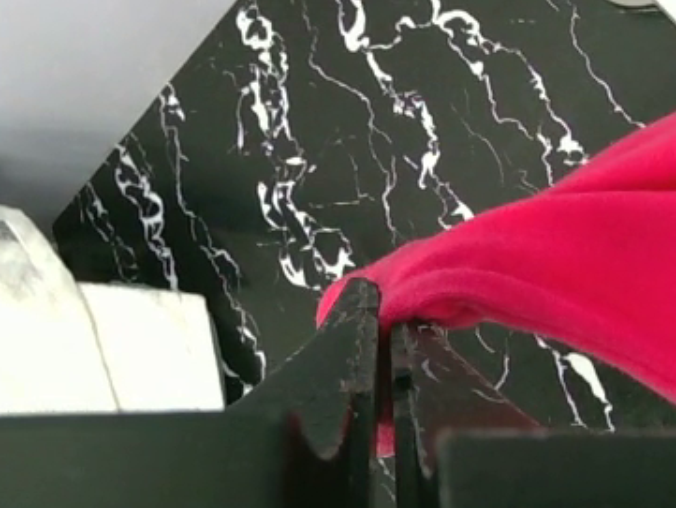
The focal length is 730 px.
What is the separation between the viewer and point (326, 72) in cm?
45.1

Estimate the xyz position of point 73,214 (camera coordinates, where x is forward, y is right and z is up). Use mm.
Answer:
(626, -218, 34)

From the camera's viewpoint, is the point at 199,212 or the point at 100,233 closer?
the point at 199,212

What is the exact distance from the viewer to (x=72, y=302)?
471 mm

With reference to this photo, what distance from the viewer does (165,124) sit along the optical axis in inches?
21.77

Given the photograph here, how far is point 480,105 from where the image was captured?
1.242 ft

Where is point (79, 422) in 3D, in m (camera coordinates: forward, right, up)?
(0.037, -0.012, -0.008)

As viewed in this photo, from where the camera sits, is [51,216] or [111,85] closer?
[111,85]

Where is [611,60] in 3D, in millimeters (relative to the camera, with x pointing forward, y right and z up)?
(333, 131, 92)

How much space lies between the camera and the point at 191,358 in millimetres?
477

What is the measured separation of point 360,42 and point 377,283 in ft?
1.06

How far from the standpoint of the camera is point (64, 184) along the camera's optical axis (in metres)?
0.61

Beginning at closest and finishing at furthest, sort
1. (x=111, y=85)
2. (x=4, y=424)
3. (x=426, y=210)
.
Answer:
(x=4, y=424) < (x=426, y=210) < (x=111, y=85)

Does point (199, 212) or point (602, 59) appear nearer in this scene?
point (602, 59)

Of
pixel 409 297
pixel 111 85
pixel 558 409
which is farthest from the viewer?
pixel 111 85

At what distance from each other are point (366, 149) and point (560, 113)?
122mm

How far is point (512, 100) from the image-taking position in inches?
14.45

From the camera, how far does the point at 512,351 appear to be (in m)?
0.36

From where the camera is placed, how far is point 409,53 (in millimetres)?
411

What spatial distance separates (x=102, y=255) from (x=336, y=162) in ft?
0.81

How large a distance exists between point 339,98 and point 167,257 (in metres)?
0.18

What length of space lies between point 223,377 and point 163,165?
6.56 inches

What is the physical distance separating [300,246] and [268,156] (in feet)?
0.22
